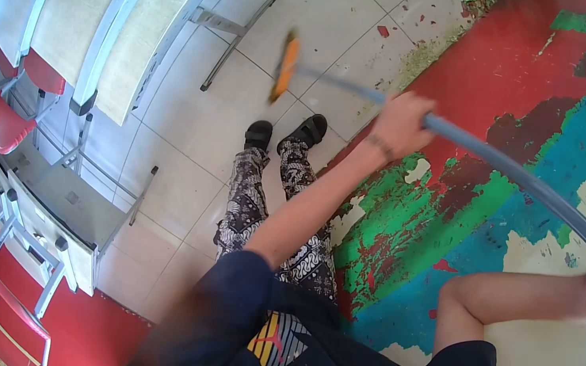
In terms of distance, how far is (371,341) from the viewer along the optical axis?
452 millimetres

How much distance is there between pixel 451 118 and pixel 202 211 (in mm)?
1399

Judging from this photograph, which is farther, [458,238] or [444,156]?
[444,156]

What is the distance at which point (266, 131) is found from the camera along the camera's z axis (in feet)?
3.678

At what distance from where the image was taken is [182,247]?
63.97 inches

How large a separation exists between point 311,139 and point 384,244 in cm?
65.6

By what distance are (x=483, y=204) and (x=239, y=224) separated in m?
0.608

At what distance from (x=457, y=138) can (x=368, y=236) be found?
1.603ft

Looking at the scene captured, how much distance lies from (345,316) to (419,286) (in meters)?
0.225

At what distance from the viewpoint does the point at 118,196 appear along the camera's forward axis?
52.80 inches

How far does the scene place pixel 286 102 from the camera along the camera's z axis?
107.5 centimetres

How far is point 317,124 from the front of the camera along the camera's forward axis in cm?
111.3

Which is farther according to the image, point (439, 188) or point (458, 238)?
point (439, 188)

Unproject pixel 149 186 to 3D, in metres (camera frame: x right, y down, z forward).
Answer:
(-0.889, 0.019, 1.310)

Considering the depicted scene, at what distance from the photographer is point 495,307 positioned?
0.227 meters

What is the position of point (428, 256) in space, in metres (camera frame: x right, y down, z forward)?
(0.310, 0.169, 0.478)

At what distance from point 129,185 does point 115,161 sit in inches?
7.13

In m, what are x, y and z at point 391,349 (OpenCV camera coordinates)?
(0.204, 0.355, 0.395)

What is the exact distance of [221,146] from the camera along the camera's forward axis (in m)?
1.197

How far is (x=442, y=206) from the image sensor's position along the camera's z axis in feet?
1.730
